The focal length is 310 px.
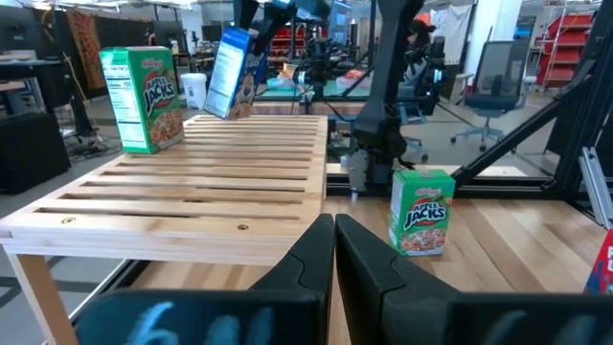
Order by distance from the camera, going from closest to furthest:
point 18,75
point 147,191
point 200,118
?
point 147,191, point 200,118, point 18,75

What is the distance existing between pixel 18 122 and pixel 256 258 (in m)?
3.35

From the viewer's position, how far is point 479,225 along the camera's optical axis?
53.6 centimetres

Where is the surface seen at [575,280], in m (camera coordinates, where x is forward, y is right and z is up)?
(0.409, 0.355, -0.140)

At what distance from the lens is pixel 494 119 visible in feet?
12.56

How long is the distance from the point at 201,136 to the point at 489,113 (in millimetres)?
3748

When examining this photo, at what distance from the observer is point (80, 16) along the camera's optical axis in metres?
4.28

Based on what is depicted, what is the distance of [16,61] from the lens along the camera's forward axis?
3065 millimetres

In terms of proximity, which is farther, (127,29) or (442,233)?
(127,29)

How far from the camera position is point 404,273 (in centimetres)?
6.5

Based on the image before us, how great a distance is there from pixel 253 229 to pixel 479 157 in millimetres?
531

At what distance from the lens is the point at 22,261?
25.0 centimetres

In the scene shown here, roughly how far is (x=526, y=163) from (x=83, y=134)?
482.4 centimetres

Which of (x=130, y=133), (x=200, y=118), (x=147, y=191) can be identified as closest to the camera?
(x=147, y=191)

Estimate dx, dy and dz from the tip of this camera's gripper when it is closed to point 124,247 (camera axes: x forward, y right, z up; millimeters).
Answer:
(124, -150, -36)

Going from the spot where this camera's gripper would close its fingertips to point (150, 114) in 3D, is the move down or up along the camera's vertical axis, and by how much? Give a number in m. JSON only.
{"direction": "up", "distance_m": 0.092}

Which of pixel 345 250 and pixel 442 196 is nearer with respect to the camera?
pixel 345 250

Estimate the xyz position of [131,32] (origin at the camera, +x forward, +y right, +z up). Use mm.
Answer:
(4758, -2742, 2214)

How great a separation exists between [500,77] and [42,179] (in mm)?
4725

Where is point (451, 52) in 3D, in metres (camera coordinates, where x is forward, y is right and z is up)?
(4.957, 2.299, 1.976)

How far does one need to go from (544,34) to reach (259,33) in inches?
252.85

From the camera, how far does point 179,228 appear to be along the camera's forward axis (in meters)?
0.23

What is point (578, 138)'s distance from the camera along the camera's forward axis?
567mm

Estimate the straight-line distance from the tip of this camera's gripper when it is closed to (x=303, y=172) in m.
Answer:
0.22

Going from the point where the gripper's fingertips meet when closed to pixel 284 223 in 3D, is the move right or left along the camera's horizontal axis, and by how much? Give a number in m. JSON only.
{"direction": "left", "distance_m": 0.028}

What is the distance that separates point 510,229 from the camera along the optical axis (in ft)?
1.71

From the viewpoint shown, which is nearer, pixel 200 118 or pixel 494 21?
pixel 200 118
